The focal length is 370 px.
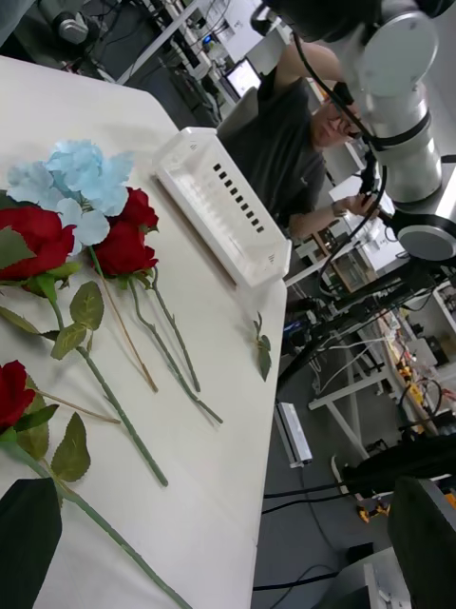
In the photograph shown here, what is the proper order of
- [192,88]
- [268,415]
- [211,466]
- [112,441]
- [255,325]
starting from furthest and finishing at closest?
[192,88]
[255,325]
[268,415]
[211,466]
[112,441]

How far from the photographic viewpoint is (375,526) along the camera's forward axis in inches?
115.66

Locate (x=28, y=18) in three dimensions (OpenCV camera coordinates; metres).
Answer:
(-1.019, -1.481, 1.909)

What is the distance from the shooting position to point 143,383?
1.473ft

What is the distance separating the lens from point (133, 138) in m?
0.794

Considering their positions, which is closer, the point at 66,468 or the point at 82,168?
the point at 66,468

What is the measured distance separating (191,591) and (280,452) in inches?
80.25

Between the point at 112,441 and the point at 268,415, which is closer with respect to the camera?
the point at 112,441

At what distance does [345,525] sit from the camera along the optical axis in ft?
8.276

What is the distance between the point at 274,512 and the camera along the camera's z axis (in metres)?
1.953

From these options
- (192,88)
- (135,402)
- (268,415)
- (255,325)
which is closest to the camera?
(135,402)

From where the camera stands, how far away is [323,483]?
8.301 ft

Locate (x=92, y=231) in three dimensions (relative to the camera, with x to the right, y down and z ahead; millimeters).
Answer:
(-145, -79, 404)

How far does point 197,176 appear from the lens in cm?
97.2

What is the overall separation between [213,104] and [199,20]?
6.989 feet

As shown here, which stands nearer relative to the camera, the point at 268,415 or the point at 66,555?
the point at 66,555

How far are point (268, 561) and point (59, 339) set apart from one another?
6.096 ft

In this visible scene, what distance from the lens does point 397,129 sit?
1.387 ft

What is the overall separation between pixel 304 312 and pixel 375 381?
5.899ft

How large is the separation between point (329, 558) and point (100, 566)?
2.350 metres

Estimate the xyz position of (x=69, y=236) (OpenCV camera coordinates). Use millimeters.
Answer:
(-149, -65, 354)

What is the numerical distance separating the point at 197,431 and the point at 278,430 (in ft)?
6.571

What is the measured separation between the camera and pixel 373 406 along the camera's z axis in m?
4.377
